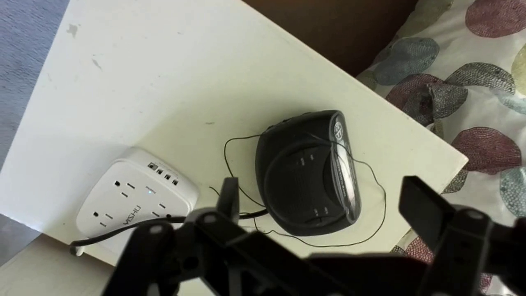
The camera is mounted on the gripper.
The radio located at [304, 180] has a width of 0.106 metres.
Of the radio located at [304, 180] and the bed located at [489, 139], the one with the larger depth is the bed.
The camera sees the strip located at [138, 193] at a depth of 0.315 metres.
